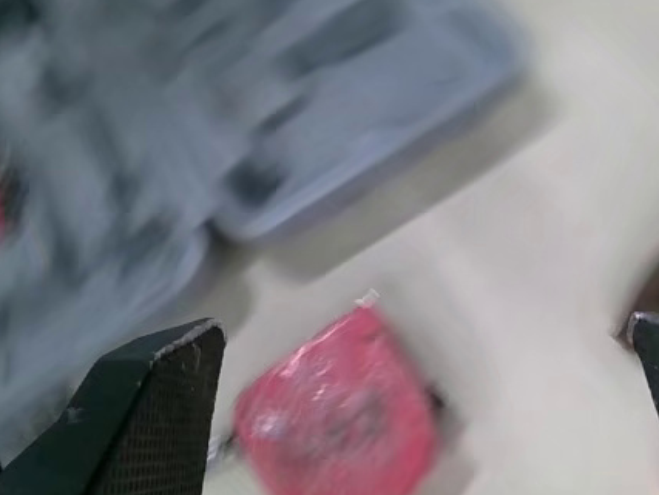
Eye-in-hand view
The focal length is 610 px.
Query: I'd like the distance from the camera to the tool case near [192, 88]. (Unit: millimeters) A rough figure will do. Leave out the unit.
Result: 249
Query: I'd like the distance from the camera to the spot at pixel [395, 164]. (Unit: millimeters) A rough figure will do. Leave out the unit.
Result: 213
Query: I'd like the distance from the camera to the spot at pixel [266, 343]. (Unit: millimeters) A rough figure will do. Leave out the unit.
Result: 210
